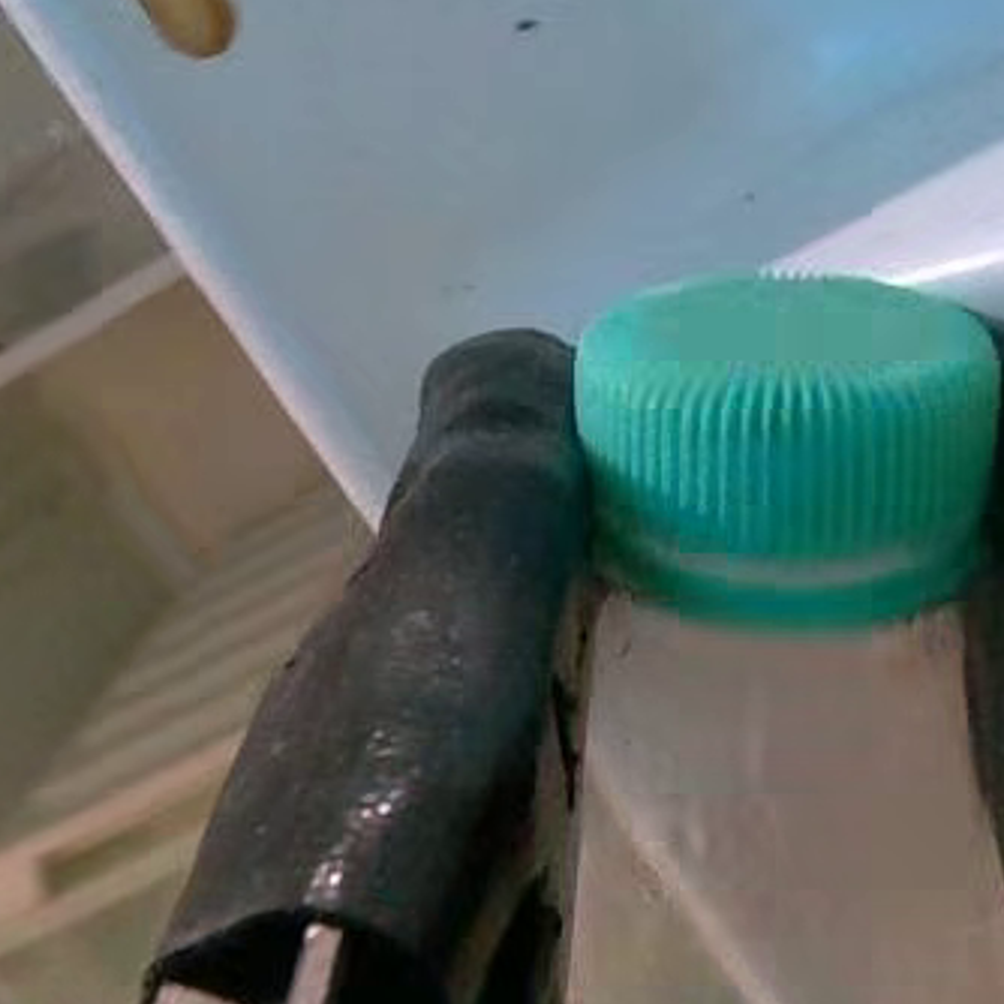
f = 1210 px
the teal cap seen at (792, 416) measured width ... 0.03 m.
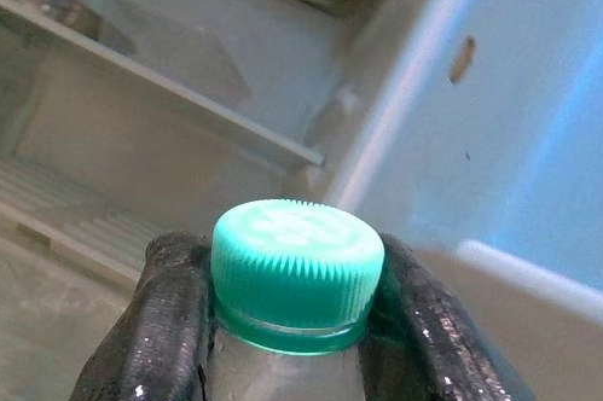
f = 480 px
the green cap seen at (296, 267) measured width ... 0.03 m.
